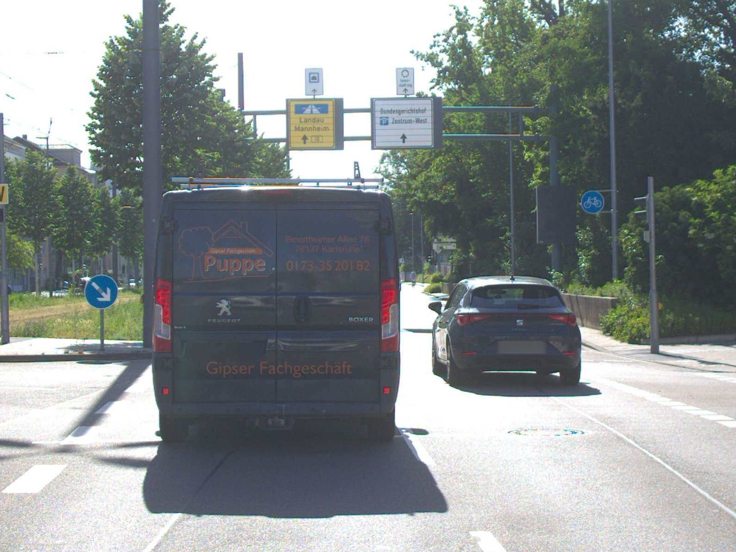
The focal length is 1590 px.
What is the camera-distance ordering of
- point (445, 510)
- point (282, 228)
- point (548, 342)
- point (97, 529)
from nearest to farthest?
point (97, 529) → point (445, 510) → point (282, 228) → point (548, 342)

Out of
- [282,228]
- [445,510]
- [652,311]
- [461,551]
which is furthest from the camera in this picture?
[652,311]

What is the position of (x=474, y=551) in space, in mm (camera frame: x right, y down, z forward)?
(567, 1463, 8484)

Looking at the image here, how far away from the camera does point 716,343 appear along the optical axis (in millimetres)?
33029

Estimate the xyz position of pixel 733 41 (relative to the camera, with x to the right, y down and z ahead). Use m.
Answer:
(12.68, -8.06, 55.15)

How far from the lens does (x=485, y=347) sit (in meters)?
20.0

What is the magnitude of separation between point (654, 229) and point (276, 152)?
22623 mm

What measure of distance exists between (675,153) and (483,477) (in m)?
31.7

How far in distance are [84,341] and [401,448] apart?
1907cm

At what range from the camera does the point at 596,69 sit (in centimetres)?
4843

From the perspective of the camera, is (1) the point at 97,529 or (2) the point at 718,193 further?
(2) the point at 718,193

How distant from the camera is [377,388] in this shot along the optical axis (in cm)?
1248

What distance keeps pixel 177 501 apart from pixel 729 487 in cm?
378

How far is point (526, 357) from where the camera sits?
2003 cm

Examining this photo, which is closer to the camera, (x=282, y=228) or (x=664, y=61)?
(x=282, y=228)

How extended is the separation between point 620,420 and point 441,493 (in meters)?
5.32

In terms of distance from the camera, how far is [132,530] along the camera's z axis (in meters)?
9.07

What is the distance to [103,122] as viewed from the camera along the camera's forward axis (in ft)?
121

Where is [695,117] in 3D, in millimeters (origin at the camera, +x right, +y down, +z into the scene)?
(8668, -4154, 42034)

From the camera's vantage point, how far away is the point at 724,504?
33.2ft

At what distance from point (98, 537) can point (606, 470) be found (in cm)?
437

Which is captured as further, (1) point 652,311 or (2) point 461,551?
(1) point 652,311

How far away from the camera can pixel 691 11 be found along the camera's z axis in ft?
170
